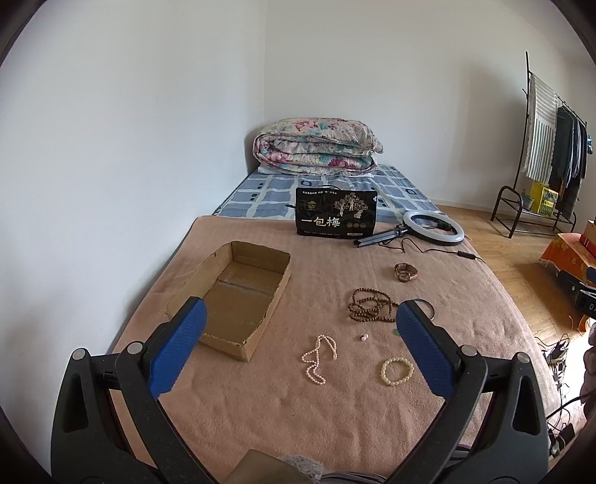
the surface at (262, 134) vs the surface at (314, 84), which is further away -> surface at (314, 84)
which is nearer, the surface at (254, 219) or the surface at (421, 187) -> surface at (254, 219)
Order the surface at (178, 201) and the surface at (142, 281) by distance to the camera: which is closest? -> surface at (142, 281)
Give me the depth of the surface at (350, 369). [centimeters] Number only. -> 34.1
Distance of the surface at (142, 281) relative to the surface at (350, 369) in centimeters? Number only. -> 50.4
